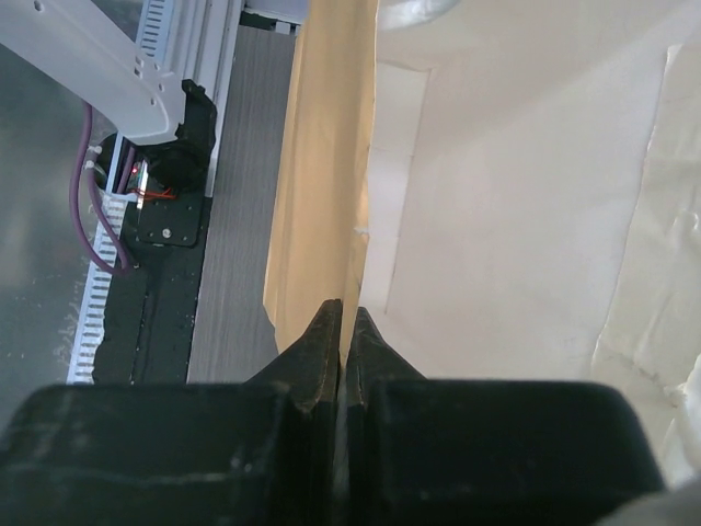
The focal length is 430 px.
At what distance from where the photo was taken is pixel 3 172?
512 mm

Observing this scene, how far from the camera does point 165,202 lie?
0.535 m

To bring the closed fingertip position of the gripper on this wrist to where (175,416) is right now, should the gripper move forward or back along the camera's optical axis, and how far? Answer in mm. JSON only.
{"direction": "back", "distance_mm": 117}

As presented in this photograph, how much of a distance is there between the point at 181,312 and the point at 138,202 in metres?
0.149

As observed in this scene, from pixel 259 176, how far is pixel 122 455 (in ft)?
1.877

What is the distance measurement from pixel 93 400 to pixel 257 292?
523 mm

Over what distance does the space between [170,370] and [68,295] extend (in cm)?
14.8

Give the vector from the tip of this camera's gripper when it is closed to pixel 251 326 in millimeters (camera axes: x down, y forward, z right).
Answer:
(61, 387, -123)

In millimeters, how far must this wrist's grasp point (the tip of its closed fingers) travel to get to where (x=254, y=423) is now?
116

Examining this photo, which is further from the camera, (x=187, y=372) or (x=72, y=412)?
(x=187, y=372)

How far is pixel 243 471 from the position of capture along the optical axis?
31 millimetres

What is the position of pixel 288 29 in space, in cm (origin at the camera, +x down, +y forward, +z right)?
(-35.8, 65.4, -9.8)

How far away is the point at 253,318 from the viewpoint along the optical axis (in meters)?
0.539

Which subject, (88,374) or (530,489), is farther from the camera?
(88,374)

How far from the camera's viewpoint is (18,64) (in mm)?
542

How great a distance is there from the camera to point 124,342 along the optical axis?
499mm

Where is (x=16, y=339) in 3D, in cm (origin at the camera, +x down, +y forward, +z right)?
(8.6, 47.7, -37.7)

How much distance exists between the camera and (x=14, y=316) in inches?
18.96

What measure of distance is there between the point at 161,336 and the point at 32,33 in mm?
334

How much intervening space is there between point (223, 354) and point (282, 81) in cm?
38.6

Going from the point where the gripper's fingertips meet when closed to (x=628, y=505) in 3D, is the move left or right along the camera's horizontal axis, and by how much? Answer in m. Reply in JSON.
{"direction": "right", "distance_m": 0.022}

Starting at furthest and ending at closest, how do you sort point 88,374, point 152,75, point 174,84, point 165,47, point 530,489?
point 165,47
point 88,374
point 174,84
point 152,75
point 530,489

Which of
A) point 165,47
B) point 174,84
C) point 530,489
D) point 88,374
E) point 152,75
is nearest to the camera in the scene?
point 530,489

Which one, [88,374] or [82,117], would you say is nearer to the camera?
[88,374]

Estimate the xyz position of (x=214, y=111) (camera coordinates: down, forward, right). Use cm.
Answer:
(-16.7, 47.0, -15.2)

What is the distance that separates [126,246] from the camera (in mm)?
521

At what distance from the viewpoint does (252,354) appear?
1.738 ft
